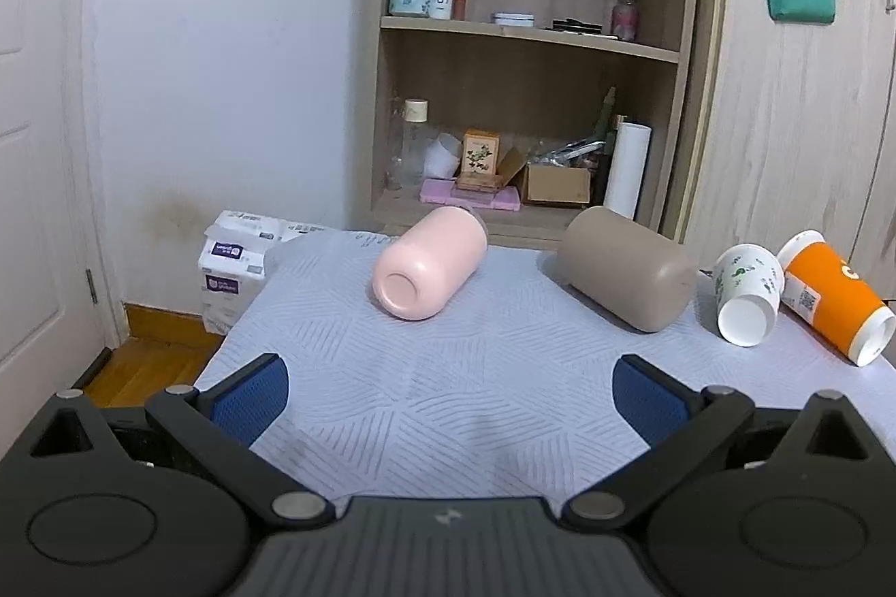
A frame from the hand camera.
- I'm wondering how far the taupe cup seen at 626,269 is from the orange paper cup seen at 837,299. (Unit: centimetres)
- I get 22.1 centimetres.
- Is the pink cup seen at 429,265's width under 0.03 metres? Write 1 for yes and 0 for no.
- 0
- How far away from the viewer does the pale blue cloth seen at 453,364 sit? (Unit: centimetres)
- That's 32.8 centimetres.
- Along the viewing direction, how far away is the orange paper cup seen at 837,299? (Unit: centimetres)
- Estimated at 36.2 centimetres.
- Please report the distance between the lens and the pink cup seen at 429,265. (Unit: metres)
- It's roughly 0.359 metres from the lens.
